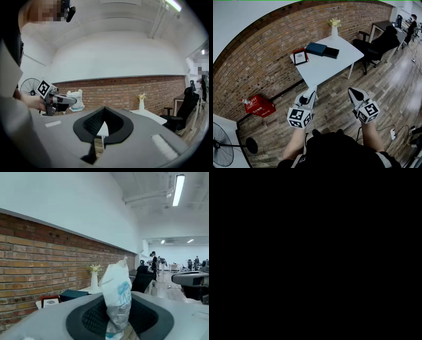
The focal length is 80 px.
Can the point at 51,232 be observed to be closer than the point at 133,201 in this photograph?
Yes

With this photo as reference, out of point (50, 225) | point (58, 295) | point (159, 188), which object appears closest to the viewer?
point (50, 225)

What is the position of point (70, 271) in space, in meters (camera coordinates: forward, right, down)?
(0.910, -0.401, 0.185)

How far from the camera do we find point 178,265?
453.0cm

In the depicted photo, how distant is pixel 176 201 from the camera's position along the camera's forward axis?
1.44 metres

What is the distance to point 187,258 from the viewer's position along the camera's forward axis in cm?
409.8

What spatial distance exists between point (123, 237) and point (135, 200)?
1170mm

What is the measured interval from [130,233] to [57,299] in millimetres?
2309

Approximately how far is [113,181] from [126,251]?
194.6cm

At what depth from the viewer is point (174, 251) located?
4.58 meters

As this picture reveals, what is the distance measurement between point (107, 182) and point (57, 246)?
151.6cm

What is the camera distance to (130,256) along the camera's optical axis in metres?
2.75

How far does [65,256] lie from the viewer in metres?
0.86

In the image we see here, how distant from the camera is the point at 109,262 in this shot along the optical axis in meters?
1.60

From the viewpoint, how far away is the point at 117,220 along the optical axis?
159.6 cm

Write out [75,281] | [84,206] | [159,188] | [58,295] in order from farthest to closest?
[159,188]
[75,281]
[84,206]
[58,295]

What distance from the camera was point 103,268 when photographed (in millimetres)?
1428

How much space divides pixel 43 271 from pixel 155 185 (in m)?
3.08

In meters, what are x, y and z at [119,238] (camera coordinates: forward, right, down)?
(1.648, 0.316, -0.385)

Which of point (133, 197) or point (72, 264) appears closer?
point (72, 264)

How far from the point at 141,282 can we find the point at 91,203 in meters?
1.68

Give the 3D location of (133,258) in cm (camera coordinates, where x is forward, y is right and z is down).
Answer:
(303.4, 114.3, 10.9)
